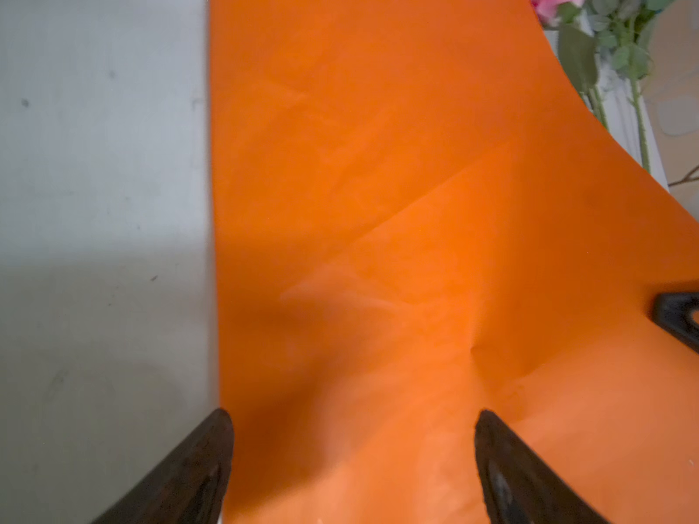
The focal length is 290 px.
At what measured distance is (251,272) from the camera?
0.126 m

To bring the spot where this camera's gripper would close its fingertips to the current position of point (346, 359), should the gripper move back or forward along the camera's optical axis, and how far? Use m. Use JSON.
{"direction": "forward", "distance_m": 0.044}

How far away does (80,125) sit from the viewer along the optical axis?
0.107 meters

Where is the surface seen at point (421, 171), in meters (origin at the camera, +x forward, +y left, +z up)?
(0.168, -0.042, 0.049)

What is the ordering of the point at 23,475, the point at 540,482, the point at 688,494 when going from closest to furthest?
the point at 540,482 < the point at 23,475 < the point at 688,494

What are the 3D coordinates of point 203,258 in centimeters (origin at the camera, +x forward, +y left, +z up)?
(11.9, 5.9, 0.1)

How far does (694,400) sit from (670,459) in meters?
0.033

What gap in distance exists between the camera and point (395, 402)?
0.475 feet

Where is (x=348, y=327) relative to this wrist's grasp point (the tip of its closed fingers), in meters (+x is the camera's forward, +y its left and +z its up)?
(0.045, 0.002, 0.022)

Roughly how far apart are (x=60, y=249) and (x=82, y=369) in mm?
38

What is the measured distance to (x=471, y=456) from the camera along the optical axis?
0.512 ft

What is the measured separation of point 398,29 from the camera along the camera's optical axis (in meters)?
0.182

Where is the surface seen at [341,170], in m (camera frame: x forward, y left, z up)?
(0.147, 0.004, 0.043)

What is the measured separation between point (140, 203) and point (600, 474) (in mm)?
255

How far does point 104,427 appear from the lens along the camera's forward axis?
9.8 centimetres

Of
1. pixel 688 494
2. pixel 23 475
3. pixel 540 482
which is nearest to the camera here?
pixel 540 482

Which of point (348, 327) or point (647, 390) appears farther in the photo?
point (647, 390)

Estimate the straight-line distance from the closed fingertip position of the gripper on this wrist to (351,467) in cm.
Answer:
5.4

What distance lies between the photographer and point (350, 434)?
135mm

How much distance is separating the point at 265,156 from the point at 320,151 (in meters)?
0.027

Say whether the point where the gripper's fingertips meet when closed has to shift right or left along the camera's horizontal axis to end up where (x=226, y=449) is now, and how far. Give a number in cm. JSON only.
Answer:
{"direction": "left", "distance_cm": 3.9}

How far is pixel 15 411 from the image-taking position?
3.52 inches

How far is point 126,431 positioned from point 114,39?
0.137m

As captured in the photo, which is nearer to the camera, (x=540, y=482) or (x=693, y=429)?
(x=540, y=482)

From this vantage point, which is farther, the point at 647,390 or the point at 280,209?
the point at 647,390

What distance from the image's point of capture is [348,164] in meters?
0.149

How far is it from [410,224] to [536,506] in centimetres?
11.8
